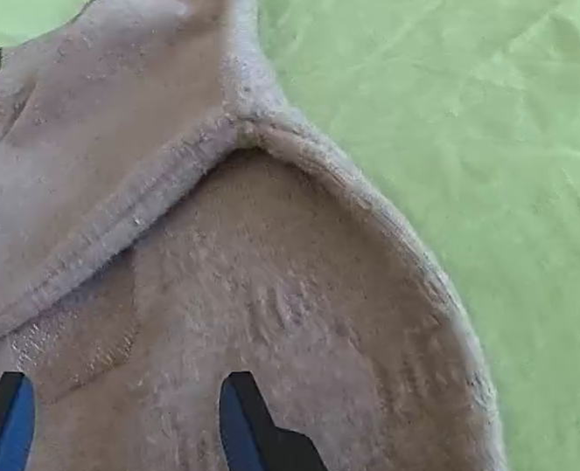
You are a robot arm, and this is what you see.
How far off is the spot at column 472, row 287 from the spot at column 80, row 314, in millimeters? Approx. 157 millimeters.
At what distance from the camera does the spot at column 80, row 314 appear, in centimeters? Approx. 21.1 centimeters.
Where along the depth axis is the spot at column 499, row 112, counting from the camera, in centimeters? Approx. 15.7 centimeters.
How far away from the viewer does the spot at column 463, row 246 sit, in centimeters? Approx. 14.3 centimeters.
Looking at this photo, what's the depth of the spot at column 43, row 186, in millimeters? Approx. 258 millimeters.
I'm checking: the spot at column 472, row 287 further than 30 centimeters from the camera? No.
